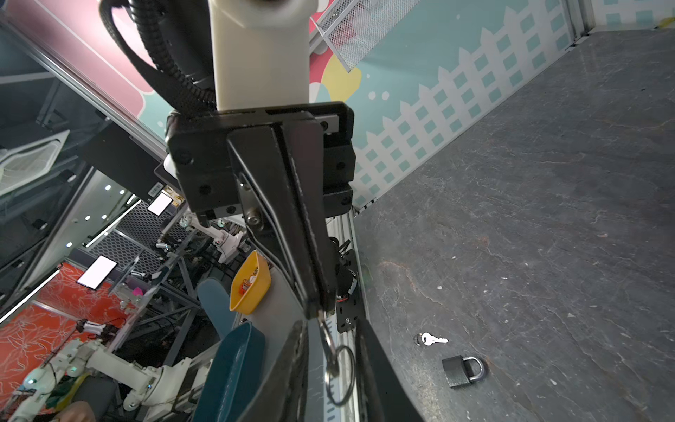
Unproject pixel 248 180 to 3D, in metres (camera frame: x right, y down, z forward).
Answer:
(-0.036, -0.009, 0.102)

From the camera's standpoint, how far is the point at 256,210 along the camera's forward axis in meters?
0.12

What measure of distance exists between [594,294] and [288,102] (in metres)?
0.40

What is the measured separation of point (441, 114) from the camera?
2.263ft

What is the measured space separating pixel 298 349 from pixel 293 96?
4.25 inches

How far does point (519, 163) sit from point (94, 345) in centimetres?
122.9

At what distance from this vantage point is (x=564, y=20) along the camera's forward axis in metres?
0.59

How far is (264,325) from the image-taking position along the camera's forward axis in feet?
2.37

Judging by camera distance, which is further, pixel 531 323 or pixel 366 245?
pixel 366 245

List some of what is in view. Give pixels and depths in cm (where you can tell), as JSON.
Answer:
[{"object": "small silver key", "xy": [326, 339]}, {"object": "black padlock", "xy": [461, 371], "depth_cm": 31.6}]

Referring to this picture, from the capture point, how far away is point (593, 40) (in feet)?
1.71

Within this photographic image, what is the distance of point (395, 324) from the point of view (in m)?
0.44

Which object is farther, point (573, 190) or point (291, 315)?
point (291, 315)

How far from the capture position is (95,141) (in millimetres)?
740

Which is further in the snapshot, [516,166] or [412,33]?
[412,33]

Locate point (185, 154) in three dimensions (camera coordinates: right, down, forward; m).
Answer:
(-0.068, -0.021, 0.109)

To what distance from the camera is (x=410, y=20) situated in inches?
22.75

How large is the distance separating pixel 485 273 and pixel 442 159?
32.9 cm
